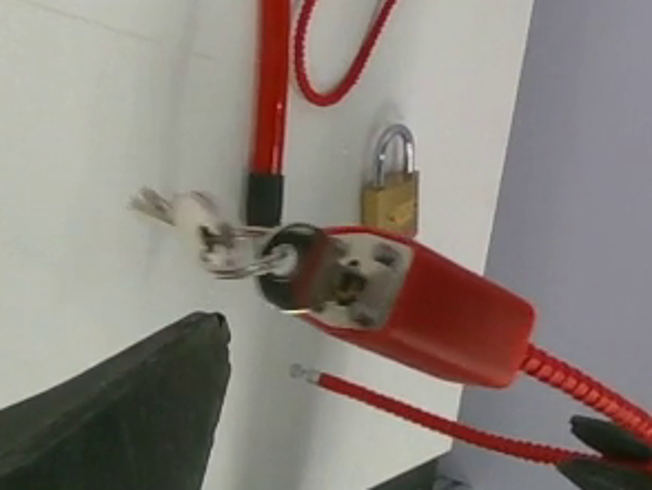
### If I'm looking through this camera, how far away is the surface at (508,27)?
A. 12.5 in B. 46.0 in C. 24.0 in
C.

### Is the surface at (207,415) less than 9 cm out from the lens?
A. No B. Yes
A.

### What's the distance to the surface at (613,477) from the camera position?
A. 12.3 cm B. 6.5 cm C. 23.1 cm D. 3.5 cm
C.

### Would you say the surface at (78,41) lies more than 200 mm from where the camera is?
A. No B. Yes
B.

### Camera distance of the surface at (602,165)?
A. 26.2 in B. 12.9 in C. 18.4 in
A.

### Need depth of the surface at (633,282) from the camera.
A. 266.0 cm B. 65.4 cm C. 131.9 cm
B.

